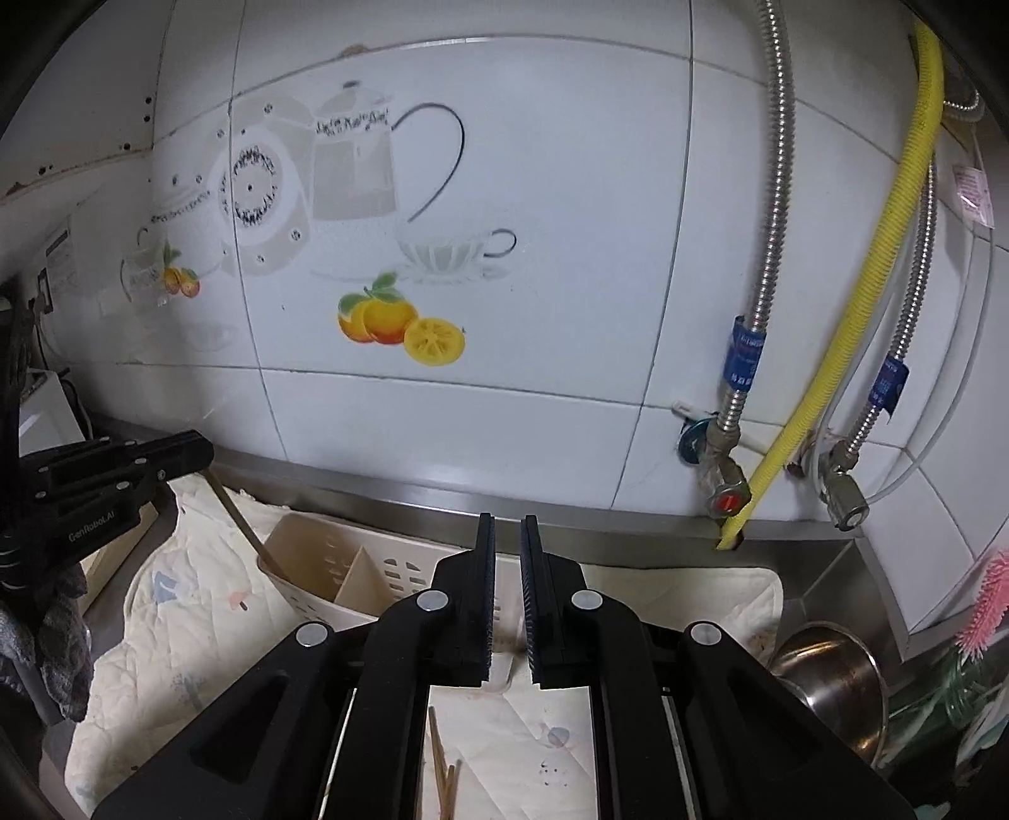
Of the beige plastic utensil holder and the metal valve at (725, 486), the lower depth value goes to the metal valve.
